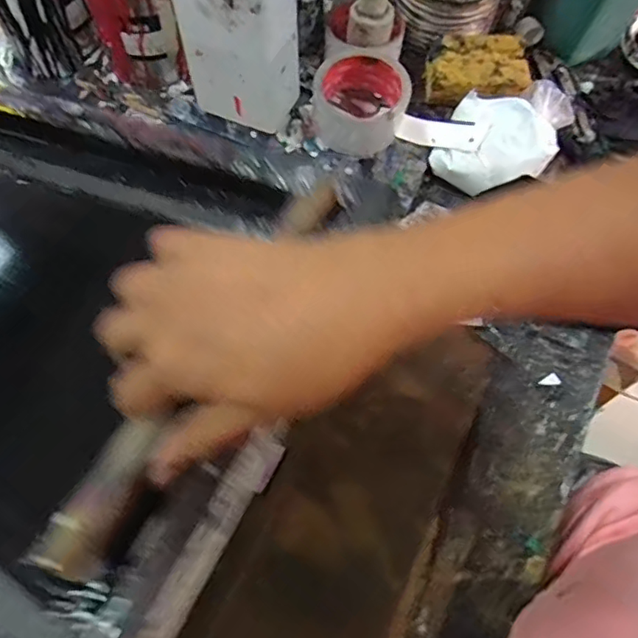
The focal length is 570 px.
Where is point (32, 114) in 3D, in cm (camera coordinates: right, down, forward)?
(-27.5, -19.6, 50.5)

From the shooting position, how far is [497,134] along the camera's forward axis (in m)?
0.54

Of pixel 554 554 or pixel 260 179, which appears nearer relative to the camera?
pixel 260 179

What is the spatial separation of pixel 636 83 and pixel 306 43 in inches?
14.01

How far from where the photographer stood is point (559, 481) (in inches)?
18.29

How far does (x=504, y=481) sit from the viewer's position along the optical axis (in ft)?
1.50

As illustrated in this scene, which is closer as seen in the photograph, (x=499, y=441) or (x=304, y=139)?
(x=499, y=441)

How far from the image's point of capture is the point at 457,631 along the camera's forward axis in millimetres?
419

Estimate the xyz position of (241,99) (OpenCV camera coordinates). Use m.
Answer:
(-0.076, -0.216, 0.536)

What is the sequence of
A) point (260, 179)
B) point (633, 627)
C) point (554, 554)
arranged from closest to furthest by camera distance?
point (633, 627) < point (260, 179) < point (554, 554)

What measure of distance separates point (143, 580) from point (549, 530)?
11.83 inches

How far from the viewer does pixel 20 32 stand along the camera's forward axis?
55.9 cm

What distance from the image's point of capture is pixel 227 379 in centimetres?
23.5

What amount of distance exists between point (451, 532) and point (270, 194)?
0.28m

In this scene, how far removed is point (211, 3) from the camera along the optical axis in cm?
44.9

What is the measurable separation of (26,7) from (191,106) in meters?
0.19

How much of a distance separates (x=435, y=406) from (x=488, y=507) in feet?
0.41

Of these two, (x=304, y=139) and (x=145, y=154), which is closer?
(x=145, y=154)

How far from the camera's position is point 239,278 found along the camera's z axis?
0.802ft

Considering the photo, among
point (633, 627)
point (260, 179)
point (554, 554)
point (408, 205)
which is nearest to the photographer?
point (633, 627)

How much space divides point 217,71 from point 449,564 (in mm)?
456

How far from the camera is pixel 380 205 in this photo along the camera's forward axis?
1.765ft

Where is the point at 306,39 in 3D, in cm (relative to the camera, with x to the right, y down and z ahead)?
(-1.4, -30.6, 60.0)
